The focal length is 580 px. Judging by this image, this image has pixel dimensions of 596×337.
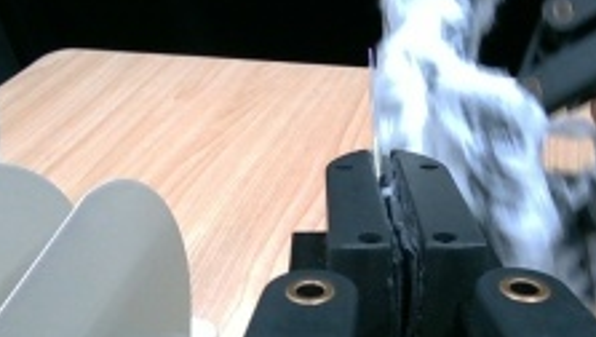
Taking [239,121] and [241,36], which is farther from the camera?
[241,36]

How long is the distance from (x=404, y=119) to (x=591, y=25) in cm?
5.7

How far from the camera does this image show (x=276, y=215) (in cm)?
37.2

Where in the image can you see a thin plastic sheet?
(380, 169)

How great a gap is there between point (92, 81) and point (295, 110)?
0.210 m

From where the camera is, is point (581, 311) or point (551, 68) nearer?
point (581, 311)

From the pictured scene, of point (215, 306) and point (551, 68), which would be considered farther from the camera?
point (215, 306)

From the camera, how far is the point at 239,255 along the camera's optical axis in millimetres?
346

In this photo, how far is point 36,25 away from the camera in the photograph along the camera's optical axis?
1.490 meters

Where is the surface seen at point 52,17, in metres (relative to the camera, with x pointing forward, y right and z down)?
(1.463, -0.583, -0.357)

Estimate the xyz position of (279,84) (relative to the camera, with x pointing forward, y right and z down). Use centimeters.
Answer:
(51.7, -1.5, -7.2)

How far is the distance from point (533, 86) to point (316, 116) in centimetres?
32.4

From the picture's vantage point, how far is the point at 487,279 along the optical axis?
76mm

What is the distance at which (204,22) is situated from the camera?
3.609 ft

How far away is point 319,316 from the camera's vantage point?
0.070 metres

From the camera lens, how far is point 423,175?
10.1 centimetres

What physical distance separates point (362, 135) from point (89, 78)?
28.2 centimetres

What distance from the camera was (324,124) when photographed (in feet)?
1.490
